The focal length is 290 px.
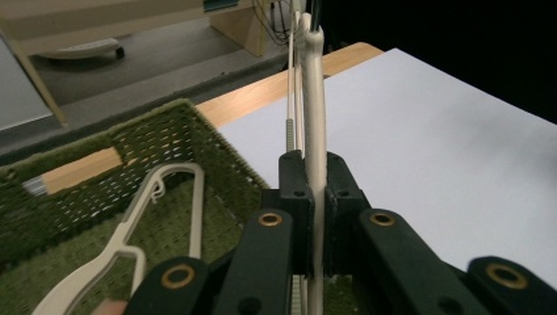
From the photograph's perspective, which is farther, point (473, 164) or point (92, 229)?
point (473, 164)

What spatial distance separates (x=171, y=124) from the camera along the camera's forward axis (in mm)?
333

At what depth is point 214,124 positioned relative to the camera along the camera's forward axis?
50.7cm

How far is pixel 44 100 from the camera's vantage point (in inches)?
46.49

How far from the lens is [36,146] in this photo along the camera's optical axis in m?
1.186

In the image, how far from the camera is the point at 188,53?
5.922ft

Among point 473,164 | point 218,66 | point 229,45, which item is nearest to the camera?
point 473,164

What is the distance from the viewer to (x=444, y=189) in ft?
1.420

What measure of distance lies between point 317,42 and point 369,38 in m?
1.511

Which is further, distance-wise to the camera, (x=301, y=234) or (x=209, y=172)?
(x=209, y=172)

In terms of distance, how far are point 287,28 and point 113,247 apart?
1.975 m

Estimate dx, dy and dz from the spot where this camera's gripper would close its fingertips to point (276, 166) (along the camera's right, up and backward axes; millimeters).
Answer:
(-13, -5, -319)

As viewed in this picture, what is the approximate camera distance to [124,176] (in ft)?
1.085

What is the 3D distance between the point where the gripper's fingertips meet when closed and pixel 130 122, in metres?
0.250

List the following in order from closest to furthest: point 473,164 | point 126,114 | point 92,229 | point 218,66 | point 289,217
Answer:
point 289,217, point 92,229, point 473,164, point 126,114, point 218,66

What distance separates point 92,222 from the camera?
33.5 cm

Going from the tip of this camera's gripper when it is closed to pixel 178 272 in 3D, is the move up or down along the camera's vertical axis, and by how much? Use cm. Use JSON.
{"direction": "down", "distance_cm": 1.7}

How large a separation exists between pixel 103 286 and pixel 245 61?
1.675 metres

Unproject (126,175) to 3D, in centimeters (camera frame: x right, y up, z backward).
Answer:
(-17.8, -2.1, -33.2)

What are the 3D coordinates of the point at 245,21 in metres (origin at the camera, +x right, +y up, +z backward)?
(-0.211, 0.851, -1.775)

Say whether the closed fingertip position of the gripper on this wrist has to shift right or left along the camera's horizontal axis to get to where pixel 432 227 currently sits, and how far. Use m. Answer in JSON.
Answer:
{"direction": "right", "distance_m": 0.200}

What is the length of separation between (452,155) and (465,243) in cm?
17.2

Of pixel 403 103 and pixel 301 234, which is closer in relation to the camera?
pixel 301 234

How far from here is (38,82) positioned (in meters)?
1.137

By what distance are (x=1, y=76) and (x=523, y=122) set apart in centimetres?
159.3

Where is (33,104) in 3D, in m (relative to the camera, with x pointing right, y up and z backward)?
(-1.006, 0.219, -1.159)

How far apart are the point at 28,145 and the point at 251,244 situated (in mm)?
1534
